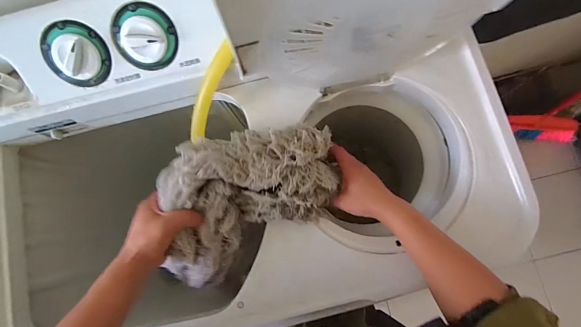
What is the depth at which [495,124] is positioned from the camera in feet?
1.394

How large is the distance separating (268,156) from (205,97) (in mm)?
126

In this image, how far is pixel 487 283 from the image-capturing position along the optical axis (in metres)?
0.309

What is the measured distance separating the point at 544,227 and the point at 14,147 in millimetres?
1979

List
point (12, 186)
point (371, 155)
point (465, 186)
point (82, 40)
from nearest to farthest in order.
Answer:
point (82, 40) → point (465, 186) → point (12, 186) → point (371, 155)

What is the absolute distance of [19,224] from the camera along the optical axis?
0.473 metres

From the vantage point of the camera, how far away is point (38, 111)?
0.411 metres

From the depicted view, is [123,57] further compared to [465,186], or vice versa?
[465,186]

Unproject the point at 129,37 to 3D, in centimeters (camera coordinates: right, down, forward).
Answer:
(-19.4, -15.2, 36.2)

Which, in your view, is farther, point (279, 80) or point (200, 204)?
point (279, 80)

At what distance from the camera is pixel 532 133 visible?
4.388ft

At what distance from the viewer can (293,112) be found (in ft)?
1.502

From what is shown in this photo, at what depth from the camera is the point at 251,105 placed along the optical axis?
17.60 inches

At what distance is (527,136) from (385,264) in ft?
4.337

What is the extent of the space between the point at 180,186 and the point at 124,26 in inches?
8.17

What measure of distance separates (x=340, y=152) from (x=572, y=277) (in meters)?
1.634

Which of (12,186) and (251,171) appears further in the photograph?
(12,186)

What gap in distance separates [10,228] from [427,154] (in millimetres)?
675

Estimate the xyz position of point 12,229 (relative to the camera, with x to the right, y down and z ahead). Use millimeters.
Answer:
(-428, 102, 463)

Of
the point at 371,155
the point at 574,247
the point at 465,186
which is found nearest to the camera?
the point at 465,186

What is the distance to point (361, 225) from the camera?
517 millimetres

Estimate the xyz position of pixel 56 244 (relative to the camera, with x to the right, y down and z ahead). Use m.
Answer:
(-0.413, 0.143, 0.528)

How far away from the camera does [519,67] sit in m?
1.232
